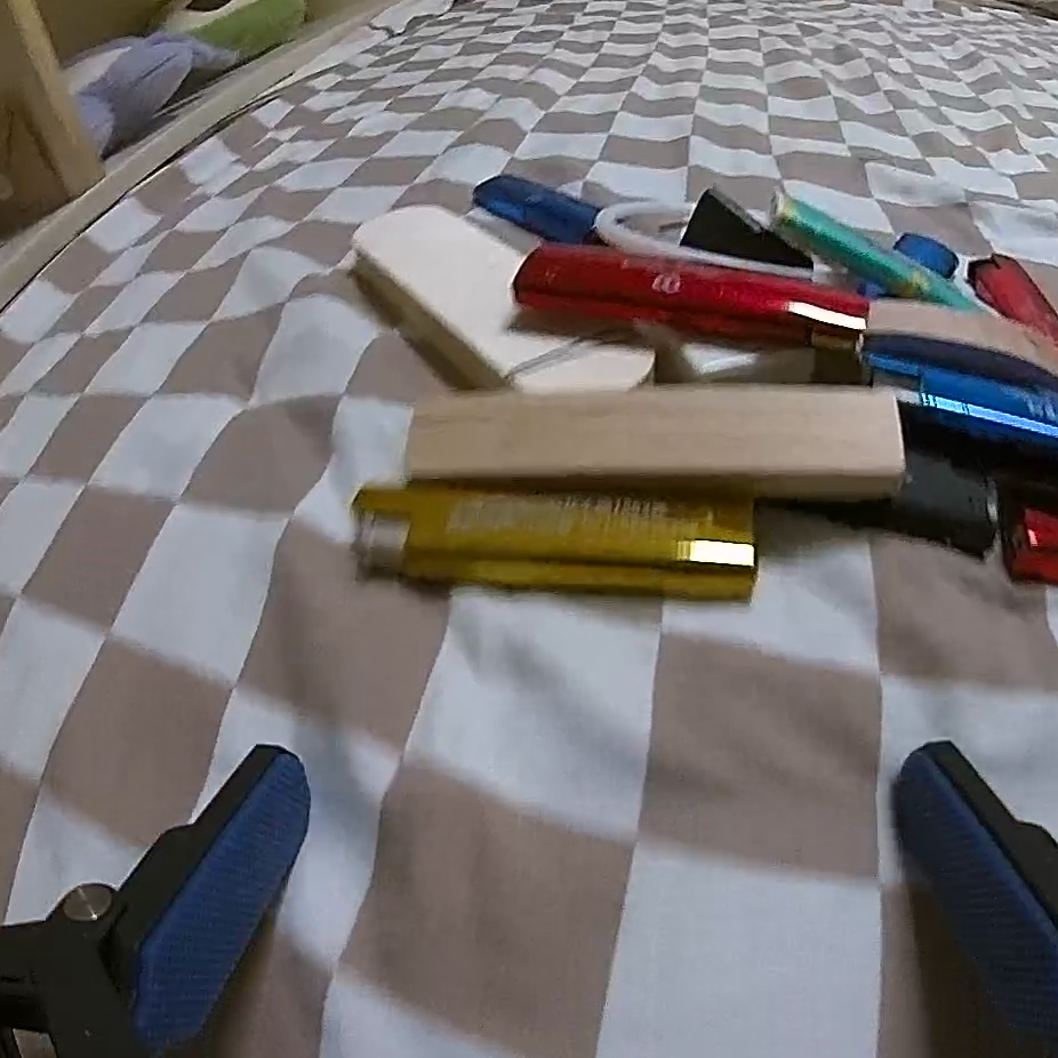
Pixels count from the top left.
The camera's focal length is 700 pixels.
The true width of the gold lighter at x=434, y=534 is two centimetres.
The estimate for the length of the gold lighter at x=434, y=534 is seven centimetres.
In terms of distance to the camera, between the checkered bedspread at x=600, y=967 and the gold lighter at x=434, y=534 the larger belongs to the gold lighter.
